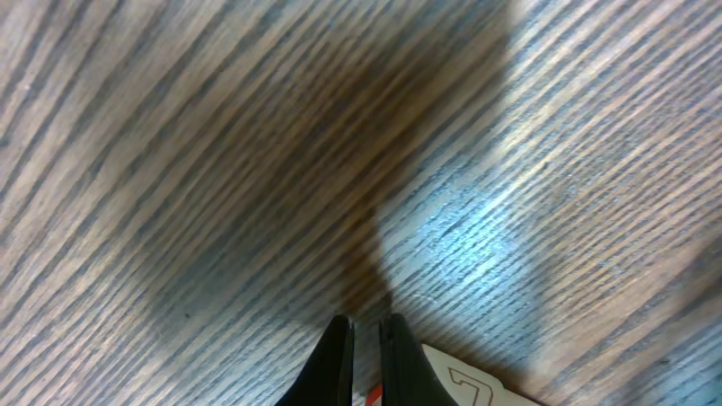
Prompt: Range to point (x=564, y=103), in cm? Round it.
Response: About 8 centimetres.

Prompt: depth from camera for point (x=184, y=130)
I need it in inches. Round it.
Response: Point (x=184, y=130) sits about 3 inches away.

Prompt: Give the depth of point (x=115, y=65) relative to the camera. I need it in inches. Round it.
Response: Close to 3 inches.

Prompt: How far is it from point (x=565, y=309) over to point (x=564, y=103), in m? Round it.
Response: Best guess: 0.06 metres.

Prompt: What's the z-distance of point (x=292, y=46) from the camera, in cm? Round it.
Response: The camera is 7 centimetres from point (x=292, y=46).

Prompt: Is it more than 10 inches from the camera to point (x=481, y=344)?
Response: No.

